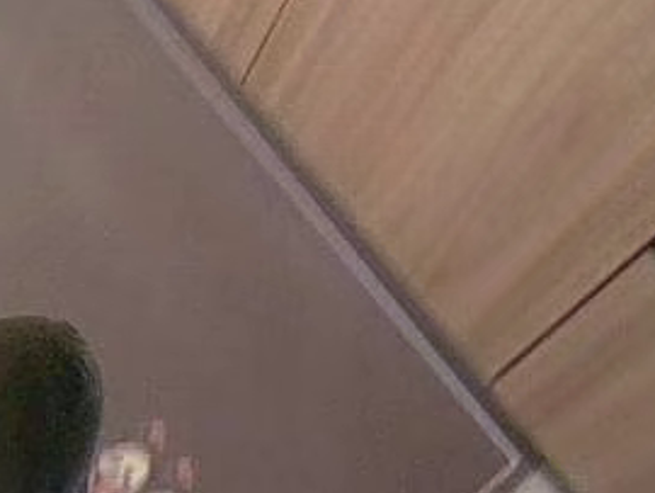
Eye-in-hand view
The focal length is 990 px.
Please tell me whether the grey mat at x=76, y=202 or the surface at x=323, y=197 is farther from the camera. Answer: surface at x=323, y=197
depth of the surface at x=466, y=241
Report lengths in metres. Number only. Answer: 1.008
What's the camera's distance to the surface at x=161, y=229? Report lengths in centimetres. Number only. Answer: 98.6
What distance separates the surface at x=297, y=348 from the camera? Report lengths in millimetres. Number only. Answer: 970
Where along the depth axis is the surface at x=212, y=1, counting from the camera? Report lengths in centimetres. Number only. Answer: 115.8
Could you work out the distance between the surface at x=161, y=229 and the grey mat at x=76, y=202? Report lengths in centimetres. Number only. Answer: 8.7
